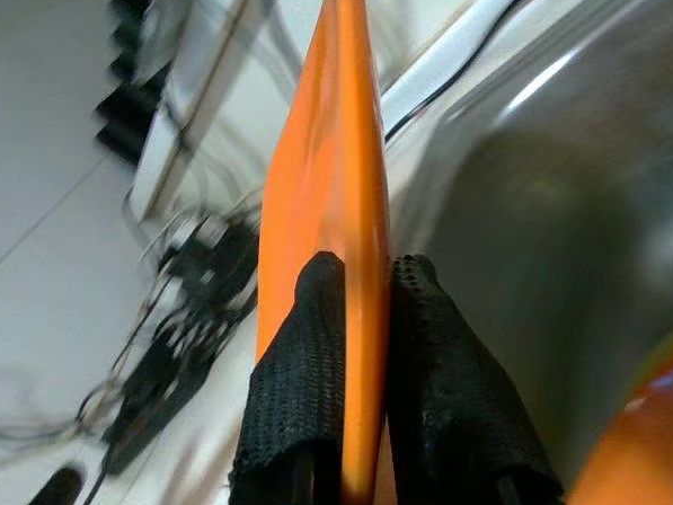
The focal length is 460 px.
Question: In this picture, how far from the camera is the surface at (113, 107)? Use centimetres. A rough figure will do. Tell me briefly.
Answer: Relative to the camera, the surface at (113, 107) sits at a depth of 76 cm.

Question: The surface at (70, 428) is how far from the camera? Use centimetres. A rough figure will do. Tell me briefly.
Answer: The camera is separated from the surface at (70, 428) by 73 cm.

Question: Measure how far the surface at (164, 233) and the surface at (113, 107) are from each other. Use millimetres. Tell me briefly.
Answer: The distance of the surface at (164, 233) from the surface at (113, 107) is about 232 mm.

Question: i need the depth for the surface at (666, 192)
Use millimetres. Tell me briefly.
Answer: The camera sees the surface at (666, 192) at a depth of 287 mm.

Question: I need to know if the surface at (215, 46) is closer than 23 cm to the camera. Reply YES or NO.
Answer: NO.

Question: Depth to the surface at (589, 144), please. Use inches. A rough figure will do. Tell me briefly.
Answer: From where the picture was taken, the surface at (589, 144) is about 11 in away.

